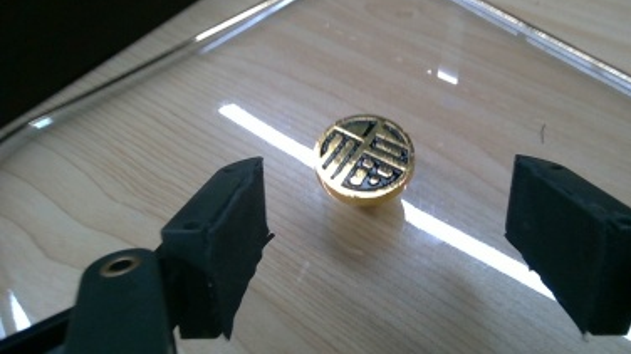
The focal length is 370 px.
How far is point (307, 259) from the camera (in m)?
0.129
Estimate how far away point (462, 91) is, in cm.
17.1
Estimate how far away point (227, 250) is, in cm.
6.9
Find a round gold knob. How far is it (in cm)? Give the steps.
Location: (365, 150)
Endpoints: (315, 164), (414, 156)
Apparent size = sqrt((414 - 315)^2 + (164 - 156)^2) = 99 px
Physical size: about 3.2 cm
Depth = focal length * physical size / apparent size = 370 * 3.2 / 99 = 12.0 cm
